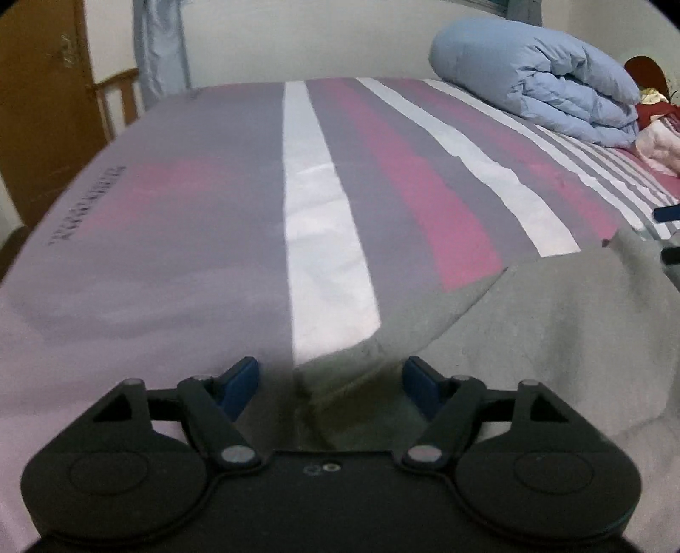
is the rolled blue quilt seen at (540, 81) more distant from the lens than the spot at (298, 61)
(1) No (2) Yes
(1)
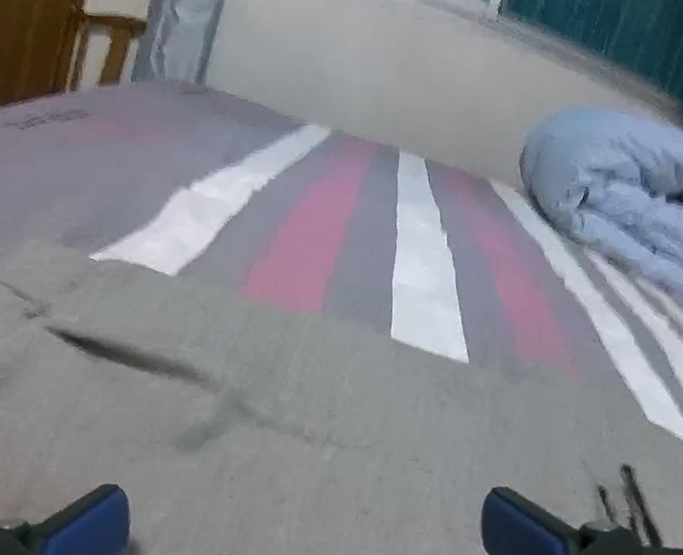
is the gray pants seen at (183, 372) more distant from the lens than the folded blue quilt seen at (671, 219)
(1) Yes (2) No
(2)
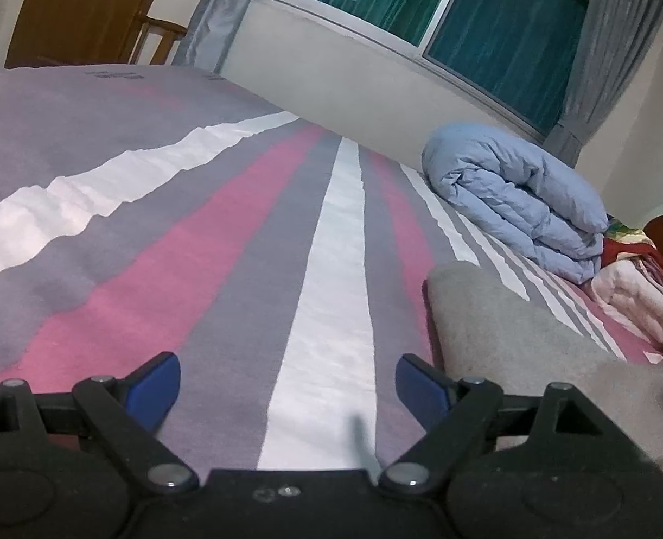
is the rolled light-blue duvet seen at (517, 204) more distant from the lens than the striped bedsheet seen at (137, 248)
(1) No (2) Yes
(2)
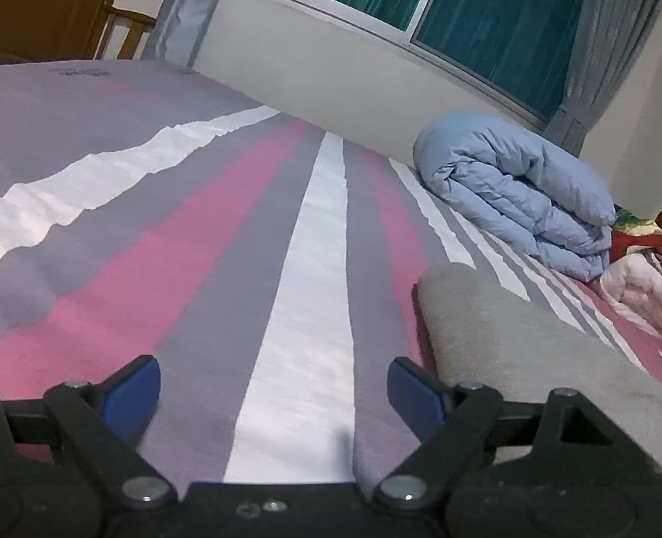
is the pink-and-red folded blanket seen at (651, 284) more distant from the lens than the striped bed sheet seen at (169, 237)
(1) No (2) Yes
(2)
